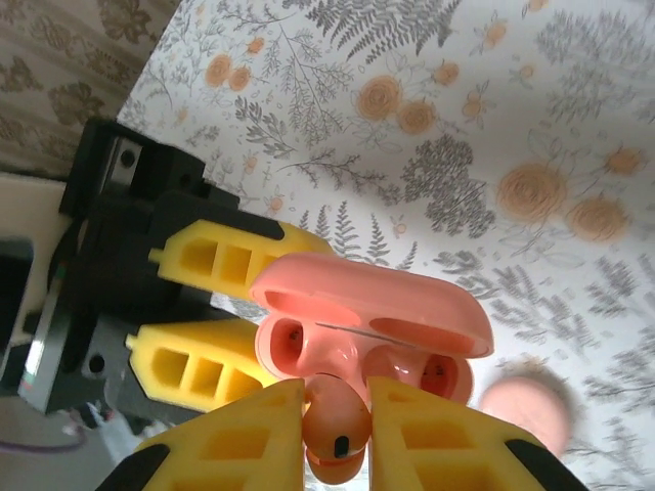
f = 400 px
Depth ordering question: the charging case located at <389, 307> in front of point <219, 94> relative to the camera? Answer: Yep.
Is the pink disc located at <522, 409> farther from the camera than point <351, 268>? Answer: Yep.
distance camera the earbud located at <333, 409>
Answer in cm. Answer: 8.0 centimeters.
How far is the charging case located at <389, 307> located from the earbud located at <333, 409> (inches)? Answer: 1.0 inches.
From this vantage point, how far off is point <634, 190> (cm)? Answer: 23.6 centimeters.
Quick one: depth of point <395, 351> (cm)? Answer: 10.8 centimeters.
